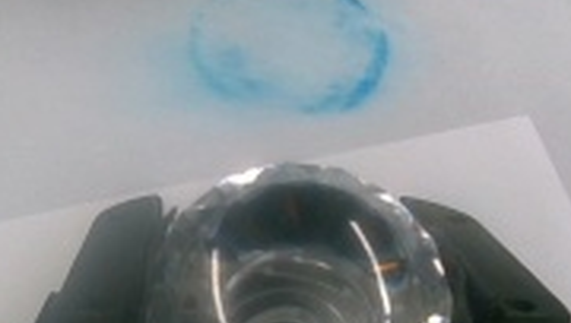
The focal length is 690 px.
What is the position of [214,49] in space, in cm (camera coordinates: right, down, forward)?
(-1.8, -2.7, 17.2)

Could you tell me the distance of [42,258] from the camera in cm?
14.1

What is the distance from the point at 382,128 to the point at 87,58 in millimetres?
73

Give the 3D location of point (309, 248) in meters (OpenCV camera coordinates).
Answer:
(0.003, 0.011, 0.090)

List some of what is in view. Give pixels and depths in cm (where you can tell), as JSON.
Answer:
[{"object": "stamp", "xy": [293, 318], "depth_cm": 8.6}, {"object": "smudged blue ring", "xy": [290, 39]}]

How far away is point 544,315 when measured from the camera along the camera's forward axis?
7.6cm

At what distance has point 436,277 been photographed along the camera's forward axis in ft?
0.279

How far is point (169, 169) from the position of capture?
6.06 inches

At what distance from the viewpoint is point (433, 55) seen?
0.175 metres

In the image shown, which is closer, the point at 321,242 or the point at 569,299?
the point at 321,242

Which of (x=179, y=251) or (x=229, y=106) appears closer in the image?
(x=179, y=251)

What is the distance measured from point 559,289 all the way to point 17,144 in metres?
0.122

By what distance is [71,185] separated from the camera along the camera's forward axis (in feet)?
0.494

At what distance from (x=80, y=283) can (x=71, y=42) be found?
0.341 ft

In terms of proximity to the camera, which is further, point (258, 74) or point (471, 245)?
point (258, 74)

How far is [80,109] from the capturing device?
0.528ft

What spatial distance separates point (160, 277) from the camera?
0.277 ft
